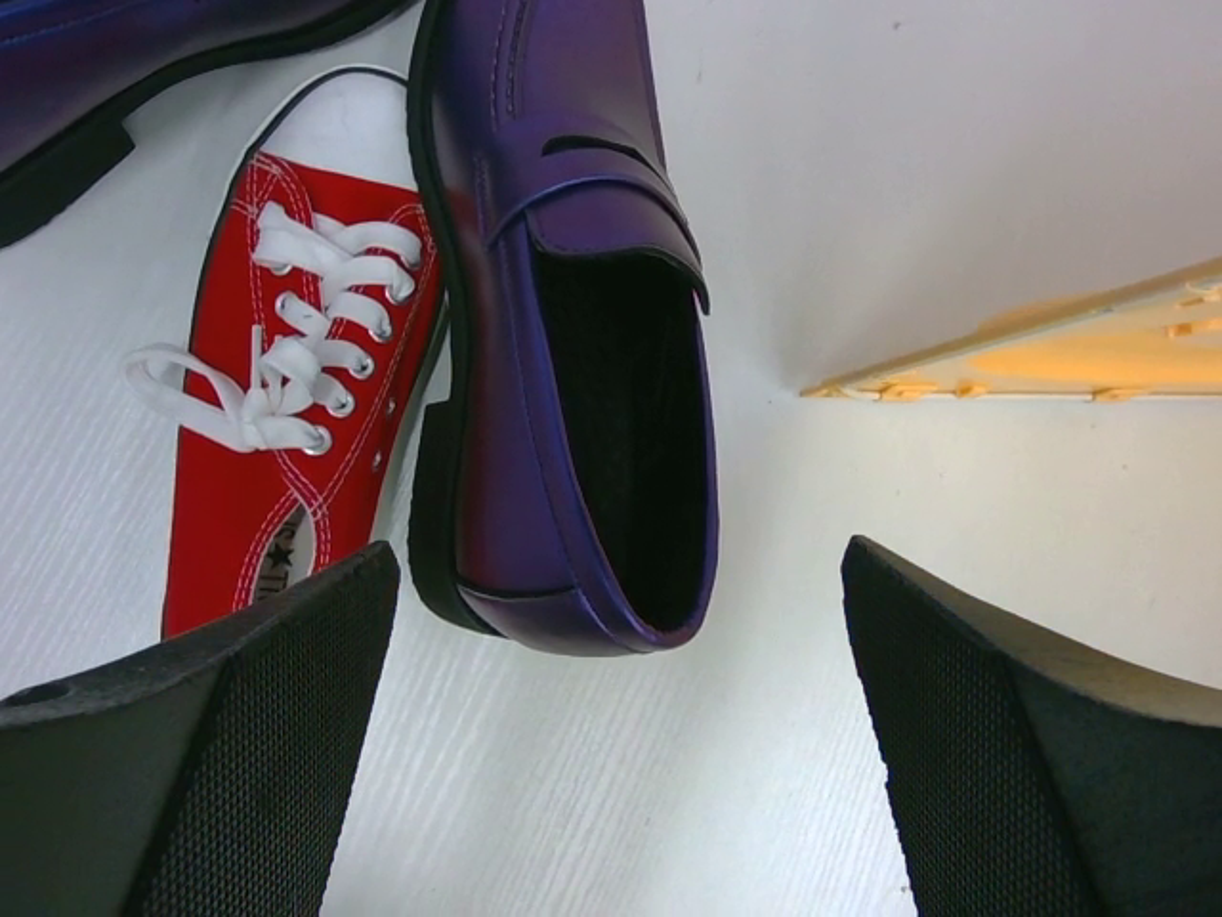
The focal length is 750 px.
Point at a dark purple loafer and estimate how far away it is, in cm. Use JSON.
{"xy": [566, 495], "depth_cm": 21.0}
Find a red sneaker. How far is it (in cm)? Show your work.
Position in the image: (319, 285)
Edges: (193, 325), (412, 400)
Span in pixels = sqrt((412 - 193)^2 + (400 - 325)^2) = 231 px
Physical span: about 7.9 cm
Depth = focal length * physical span / span in pixels = 750 * 7.9 / 231 = 25.6 cm
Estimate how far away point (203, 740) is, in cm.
8.2
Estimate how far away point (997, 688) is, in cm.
8.7
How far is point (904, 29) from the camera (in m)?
0.378
